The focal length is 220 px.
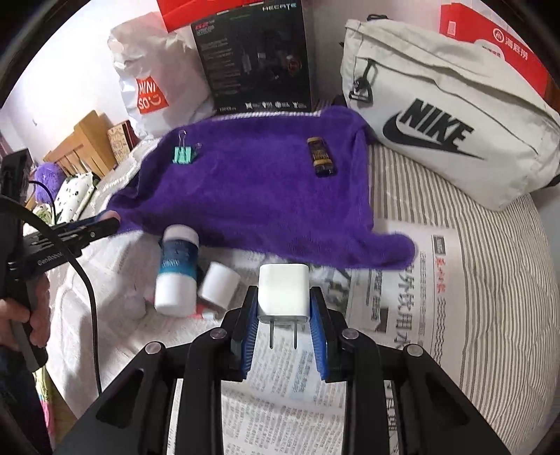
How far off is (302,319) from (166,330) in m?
0.147

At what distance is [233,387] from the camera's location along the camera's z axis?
13.8cm

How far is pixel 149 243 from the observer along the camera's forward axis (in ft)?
0.777

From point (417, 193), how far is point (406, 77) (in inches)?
5.98

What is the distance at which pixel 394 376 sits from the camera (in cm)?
6.2

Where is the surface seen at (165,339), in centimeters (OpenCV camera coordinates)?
(-11.3, 9.6, 16.6)

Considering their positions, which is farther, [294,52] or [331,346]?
[294,52]

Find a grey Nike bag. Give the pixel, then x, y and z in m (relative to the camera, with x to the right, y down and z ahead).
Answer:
(448, 115), at (0.192, -0.144, 0.166)

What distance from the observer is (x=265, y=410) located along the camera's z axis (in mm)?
124

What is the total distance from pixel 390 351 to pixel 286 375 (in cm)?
10.3

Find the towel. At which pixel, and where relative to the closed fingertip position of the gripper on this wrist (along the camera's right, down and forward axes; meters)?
[263, 195], offset (-0.026, -0.086, 0.114)

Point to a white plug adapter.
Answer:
(283,292)

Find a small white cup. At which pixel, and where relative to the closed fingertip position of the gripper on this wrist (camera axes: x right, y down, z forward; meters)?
(218, 287), offset (-0.055, 0.004, 0.038)

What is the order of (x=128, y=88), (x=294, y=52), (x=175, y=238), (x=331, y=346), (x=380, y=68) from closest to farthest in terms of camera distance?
(x=331, y=346) → (x=175, y=238) → (x=380, y=68) → (x=294, y=52) → (x=128, y=88)

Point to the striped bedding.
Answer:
(472, 244)

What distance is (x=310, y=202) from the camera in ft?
0.748

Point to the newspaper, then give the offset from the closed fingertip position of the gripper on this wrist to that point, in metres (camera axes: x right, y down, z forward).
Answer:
(438, 314), offset (0.133, 0.030, 0.015)

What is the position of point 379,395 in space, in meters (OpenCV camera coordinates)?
(0.028, 0.046, 0.046)

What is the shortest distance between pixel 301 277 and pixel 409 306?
0.376 ft

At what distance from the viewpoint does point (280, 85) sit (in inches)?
12.79

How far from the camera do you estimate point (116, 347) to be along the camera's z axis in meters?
0.157

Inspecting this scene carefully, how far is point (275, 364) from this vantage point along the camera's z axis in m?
0.149

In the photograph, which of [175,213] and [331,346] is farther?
[175,213]
